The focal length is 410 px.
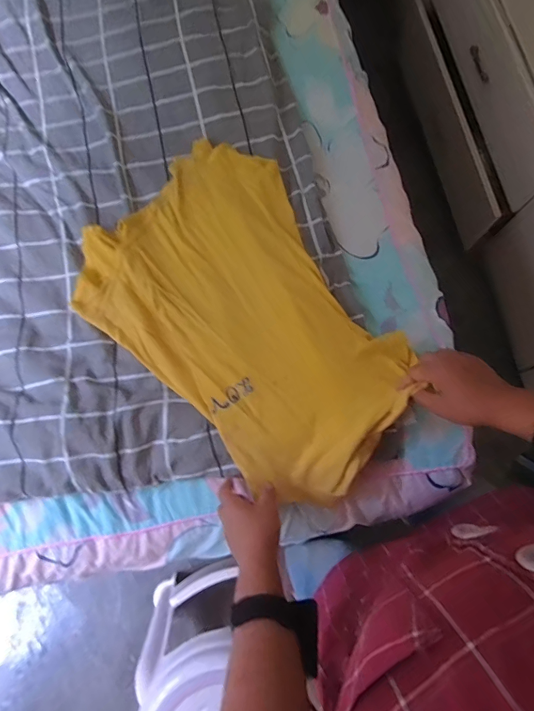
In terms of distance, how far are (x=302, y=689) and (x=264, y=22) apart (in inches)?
40.77

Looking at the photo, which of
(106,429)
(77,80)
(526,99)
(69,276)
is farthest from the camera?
(526,99)

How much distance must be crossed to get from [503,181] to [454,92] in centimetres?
32.1

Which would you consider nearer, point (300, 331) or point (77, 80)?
point (300, 331)

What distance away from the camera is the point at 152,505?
0.621m

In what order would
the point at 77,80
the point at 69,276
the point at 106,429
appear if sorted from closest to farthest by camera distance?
the point at 106,429 → the point at 69,276 → the point at 77,80

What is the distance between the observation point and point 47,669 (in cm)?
110.3

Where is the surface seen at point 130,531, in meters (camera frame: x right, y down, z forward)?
(-0.204, 0.263, 0.619)

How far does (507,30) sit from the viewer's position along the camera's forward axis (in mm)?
1019

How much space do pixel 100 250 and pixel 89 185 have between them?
4.85 inches

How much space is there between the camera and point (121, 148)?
2.284 feet

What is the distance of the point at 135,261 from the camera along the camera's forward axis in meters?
0.643

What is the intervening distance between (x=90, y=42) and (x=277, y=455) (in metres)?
0.823

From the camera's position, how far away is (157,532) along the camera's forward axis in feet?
2.046

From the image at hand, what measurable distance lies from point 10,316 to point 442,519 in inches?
29.06

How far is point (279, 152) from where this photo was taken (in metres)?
0.729

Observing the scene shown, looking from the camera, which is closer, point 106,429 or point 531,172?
point 106,429

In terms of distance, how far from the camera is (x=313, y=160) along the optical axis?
71.6 cm

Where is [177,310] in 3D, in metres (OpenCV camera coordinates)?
(-0.134, -0.067, 0.621)

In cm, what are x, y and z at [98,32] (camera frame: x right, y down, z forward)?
(-31.6, -60.8, 77.8)

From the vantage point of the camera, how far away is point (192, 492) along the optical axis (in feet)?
2.029

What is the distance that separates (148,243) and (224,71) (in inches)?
14.39

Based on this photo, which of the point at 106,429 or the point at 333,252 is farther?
the point at 333,252
